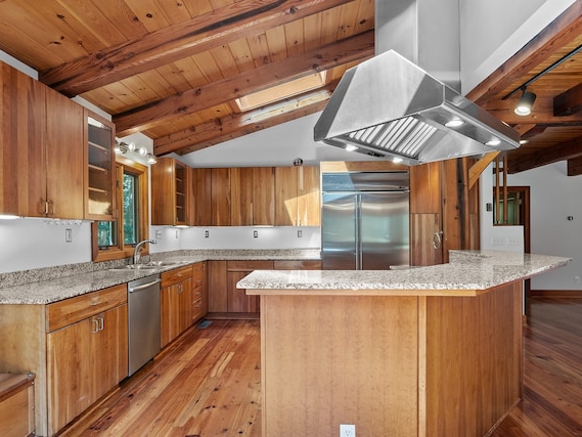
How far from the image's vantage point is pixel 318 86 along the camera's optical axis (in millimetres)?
4478

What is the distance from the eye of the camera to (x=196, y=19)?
230 centimetres

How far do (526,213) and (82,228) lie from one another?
22.6ft

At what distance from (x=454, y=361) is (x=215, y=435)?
1495 millimetres

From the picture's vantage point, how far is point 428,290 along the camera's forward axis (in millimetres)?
1655

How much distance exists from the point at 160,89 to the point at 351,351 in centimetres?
291

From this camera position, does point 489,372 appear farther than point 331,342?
Yes

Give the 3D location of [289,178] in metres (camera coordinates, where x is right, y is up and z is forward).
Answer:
(-0.02, 0.58, 5.08)

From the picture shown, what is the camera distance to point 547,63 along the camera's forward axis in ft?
7.78

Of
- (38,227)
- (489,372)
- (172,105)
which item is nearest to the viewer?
(489,372)

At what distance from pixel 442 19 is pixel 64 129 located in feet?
9.13

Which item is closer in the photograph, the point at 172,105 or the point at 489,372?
the point at 489,372

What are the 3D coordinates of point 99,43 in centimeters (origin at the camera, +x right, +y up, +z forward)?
(-131, 120, 235)

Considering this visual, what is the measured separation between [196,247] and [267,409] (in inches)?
153

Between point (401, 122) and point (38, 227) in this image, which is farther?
point (38, 227)

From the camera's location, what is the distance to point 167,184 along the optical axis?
14.5 ft

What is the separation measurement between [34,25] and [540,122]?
3864 mm

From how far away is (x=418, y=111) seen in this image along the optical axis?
1587 mm

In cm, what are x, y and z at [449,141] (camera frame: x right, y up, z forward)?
(113, 55, 250)

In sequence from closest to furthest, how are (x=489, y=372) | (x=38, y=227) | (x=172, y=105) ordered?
(x=489, y=372), (x=38, y=227), (x=172, y=105)

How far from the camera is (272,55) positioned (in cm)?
334

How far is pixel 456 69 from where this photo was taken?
8.31 feet

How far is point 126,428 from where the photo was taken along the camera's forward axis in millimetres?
2212
